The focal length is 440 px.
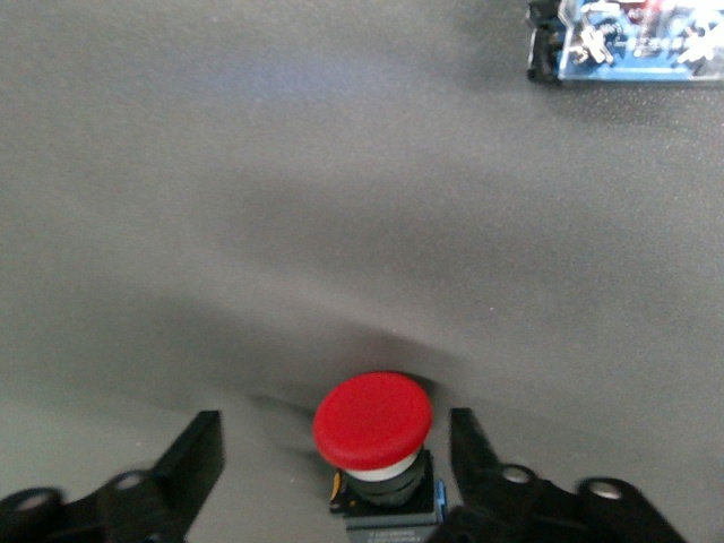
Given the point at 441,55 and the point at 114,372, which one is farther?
the point at 114,372

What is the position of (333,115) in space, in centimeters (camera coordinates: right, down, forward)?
(-0.9, -4.5, 12.1)

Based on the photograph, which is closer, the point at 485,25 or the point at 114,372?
the point at 485,25

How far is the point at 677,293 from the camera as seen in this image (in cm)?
13.5

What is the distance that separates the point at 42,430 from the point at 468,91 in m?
0.212

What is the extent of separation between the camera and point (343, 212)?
133 mm

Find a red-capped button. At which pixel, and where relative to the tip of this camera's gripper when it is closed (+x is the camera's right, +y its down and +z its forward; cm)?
[373, 420], offset (1.3, -1.8, -2.8)

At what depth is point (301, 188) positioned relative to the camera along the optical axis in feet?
0.430

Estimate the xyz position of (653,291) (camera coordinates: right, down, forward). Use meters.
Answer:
(0.090, 0.005, 0.135)

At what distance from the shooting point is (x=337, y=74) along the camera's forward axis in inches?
4.60

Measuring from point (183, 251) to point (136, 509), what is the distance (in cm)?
7.7

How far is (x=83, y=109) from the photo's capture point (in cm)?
12.6

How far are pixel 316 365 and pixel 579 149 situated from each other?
109 mm

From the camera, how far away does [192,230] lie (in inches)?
5.49

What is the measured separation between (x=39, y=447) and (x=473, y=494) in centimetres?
18.7

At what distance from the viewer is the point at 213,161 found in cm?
13.0

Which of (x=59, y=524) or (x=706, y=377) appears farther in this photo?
(x=706, y=377)

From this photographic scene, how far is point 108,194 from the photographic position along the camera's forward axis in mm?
137
